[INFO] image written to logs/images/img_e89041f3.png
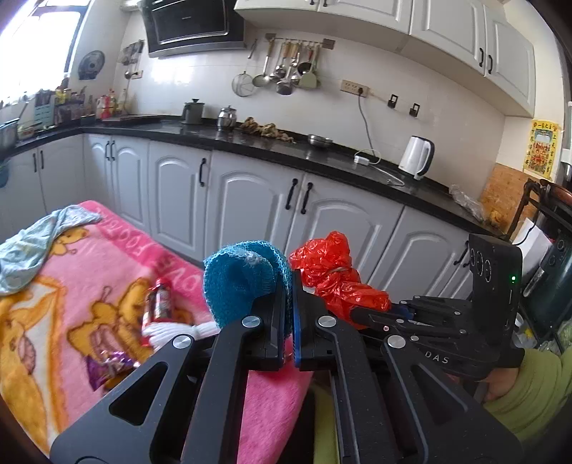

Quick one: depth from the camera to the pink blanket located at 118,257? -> 373mm
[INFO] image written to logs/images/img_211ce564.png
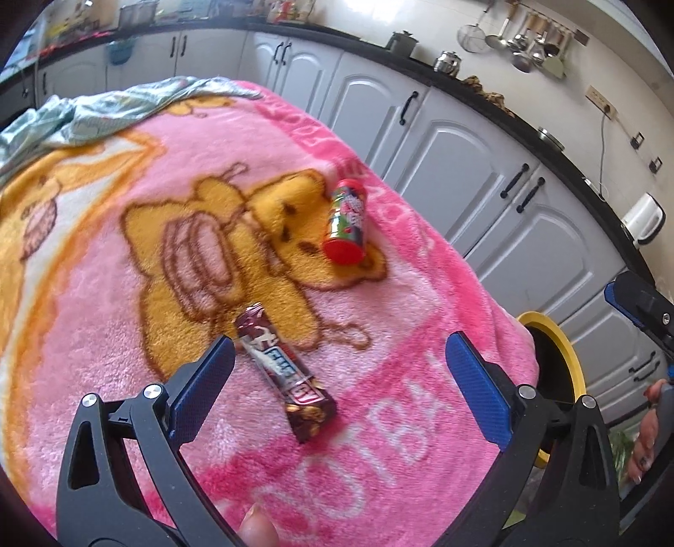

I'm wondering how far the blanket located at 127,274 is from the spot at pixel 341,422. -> 171mm
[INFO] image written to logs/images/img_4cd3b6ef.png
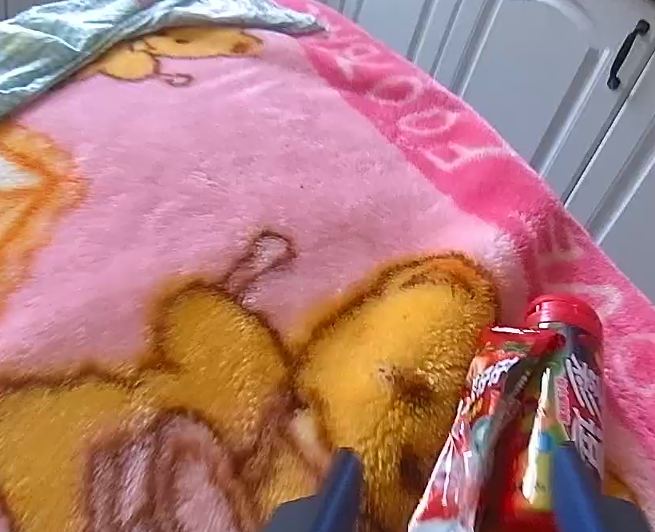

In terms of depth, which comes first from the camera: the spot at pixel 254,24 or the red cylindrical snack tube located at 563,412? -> the red cylindrical snack tube located at 563,412
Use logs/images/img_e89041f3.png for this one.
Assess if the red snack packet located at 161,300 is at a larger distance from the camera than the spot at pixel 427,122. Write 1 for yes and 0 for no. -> 0
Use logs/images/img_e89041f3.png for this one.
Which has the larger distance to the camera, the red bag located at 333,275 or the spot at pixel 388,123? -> the spot at pixel 388,123
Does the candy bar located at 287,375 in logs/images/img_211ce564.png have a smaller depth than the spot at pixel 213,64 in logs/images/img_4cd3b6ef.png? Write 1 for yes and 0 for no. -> 1
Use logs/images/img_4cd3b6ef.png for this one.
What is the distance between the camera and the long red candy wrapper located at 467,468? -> 127mm
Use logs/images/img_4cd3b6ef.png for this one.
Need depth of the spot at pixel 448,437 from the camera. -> 139mm
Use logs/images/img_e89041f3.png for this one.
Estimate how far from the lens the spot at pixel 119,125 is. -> 924mm
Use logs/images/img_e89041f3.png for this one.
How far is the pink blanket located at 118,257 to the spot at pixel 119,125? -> 1073mm
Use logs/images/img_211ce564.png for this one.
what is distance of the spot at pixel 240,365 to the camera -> 134mm
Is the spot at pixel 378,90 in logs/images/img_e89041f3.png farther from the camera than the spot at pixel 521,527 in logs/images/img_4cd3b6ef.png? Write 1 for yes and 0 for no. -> 1
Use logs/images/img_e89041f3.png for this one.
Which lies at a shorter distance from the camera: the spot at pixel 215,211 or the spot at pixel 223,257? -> the spot at pixel 223,257
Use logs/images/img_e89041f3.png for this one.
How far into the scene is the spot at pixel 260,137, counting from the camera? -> 1034mm
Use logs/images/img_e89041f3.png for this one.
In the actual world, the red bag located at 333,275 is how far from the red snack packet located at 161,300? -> 273mm
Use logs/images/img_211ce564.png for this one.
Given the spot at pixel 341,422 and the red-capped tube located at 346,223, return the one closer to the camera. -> the spot at pixel 341,422
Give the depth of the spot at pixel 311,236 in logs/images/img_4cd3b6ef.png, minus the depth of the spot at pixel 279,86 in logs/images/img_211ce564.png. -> -828mm
